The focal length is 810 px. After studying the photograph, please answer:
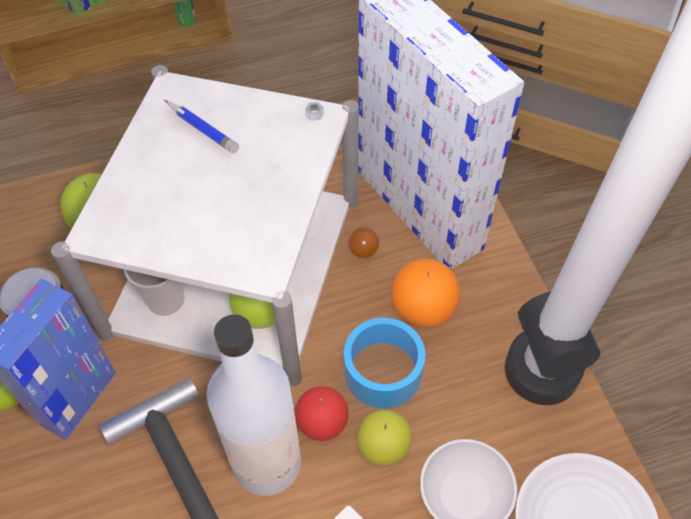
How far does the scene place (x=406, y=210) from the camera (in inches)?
41.14

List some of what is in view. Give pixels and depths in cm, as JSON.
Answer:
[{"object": "box", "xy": [53, 359], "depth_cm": 81.7}, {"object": "ball", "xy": [364, 242], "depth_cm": 100.8}, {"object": "bottle", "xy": [253, 411], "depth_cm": 70.4}]

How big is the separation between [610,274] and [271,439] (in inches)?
13.55

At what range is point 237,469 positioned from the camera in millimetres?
823

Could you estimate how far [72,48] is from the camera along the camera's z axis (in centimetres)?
231.0

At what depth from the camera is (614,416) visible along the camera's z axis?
3.007 ft

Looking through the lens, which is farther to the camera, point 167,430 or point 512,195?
point 512,195

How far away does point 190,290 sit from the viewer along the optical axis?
1.001m

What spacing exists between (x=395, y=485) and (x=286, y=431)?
17.7 cm

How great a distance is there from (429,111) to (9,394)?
1.813ft

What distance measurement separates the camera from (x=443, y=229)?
979 millimetres

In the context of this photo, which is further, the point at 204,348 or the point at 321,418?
the point at 204,348

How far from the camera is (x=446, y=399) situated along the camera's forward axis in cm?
93.0

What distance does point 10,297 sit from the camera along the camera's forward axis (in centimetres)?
86.8

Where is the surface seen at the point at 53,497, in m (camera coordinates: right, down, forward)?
(-0.315, 0.257, 0.871)

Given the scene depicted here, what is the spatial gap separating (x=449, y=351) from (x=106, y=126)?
148.5 cm

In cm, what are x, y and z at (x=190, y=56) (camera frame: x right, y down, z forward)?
(-44.2, -57.7, 229.7)

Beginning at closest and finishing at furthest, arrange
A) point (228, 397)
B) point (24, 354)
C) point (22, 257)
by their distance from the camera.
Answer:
point (228, 397) < point (24, 354) < point (22, 257)
